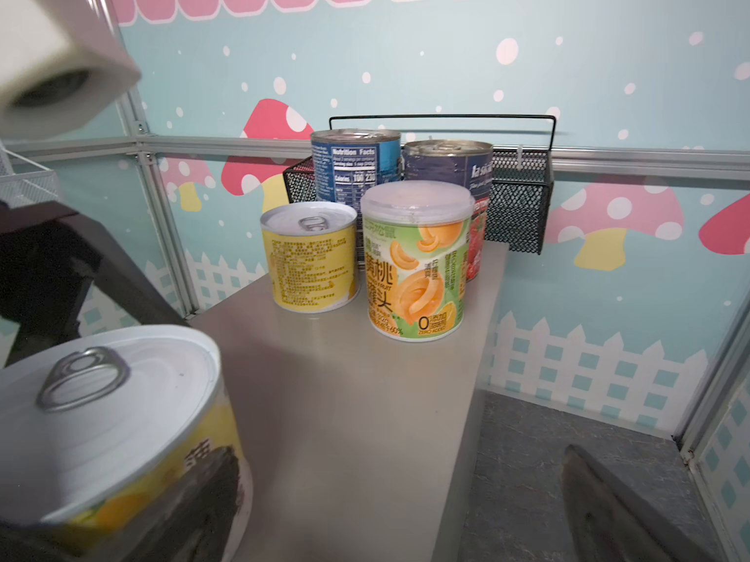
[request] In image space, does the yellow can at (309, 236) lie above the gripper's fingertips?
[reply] Yes.
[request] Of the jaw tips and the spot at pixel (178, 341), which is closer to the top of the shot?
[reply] The spot at pixel (178, 341) is nearer the top of the shot than the jaw tips.
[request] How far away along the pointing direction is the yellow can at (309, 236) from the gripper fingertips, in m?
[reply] Roughly 0.16 m ahead of the tips.
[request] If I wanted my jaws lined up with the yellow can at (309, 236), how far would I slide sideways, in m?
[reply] About 0.06 m to the left.
